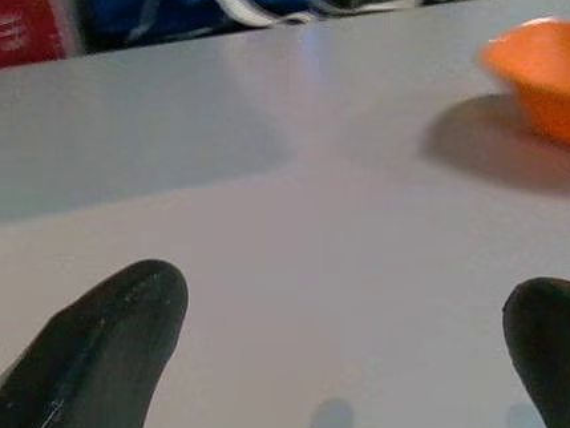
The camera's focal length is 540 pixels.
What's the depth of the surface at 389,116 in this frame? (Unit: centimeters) Approximately 45.4 cm.
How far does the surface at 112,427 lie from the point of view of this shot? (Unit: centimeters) It's about 7.2 cm away.
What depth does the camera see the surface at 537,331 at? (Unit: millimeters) Close to 90 mm.
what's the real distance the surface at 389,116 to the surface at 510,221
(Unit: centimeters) Around 17.8 cm, point to point.
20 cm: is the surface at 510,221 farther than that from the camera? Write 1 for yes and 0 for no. 1
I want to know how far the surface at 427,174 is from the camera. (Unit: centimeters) That's 36.1 cm.
